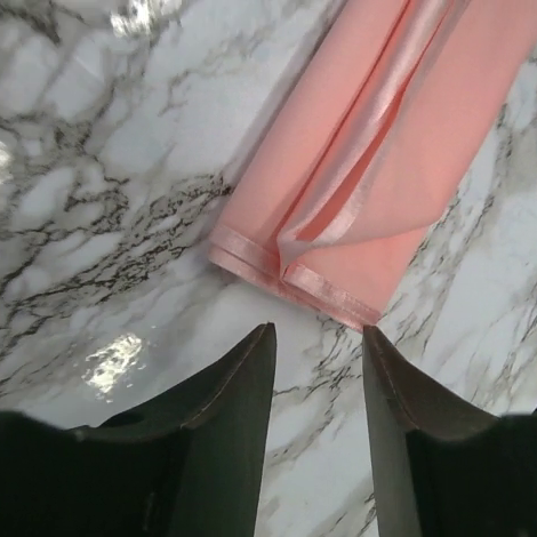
Prompt: What forward advance puts the fingertips level with the pink cloth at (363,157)?
Options: 0.073 m | 0.041 m
Response: 0.073 m

Prompt: Which way is the pink cloth from the fingertips, left or right, and how far (meters)?
Response: 0.018 m right

